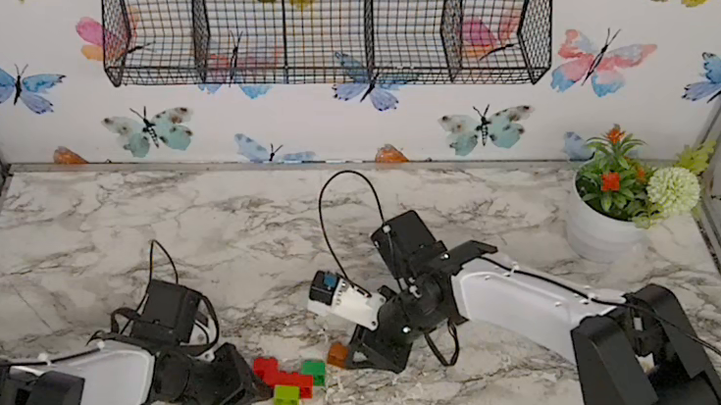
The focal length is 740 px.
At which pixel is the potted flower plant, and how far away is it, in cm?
(614, 200), 100.7 cm
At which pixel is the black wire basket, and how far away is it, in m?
(231, 0), 0.992 m
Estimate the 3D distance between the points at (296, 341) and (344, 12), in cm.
45.6
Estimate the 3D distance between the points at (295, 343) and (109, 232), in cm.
35.7
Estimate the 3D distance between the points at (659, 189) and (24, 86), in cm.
94.3
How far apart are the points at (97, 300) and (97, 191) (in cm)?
22.3
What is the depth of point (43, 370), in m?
0.551
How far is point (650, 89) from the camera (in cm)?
115.4
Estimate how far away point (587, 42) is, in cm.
109.3
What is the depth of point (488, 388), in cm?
98.0
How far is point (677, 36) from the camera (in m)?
1.070
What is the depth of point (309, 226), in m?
1.167
